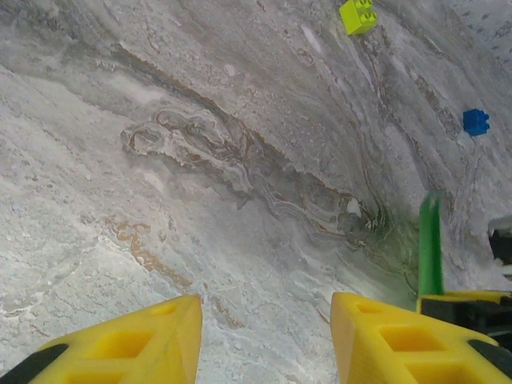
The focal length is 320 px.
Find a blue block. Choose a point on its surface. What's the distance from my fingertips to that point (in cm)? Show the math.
Where the fingertips would meet: pixel (264, 310), depth: about 9.3 cm
Blue block: pixel (475, 119), depth: about 47.7 cm
Ahead = object depth - fingertip depth = 47.7 - 9.3 = 38.4 cm
Right of the fingertips: about 33.0 cm
Down from the fingertips: about -14.7 cm
Distance = sqrt(ahead^2 + right^2 + down^2) = sqrt(38.4^2 + 33.0^2 + (-14.7)^2) = 52.7 cm
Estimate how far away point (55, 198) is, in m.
0.183
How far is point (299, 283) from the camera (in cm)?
27.1
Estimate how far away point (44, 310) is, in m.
0.173
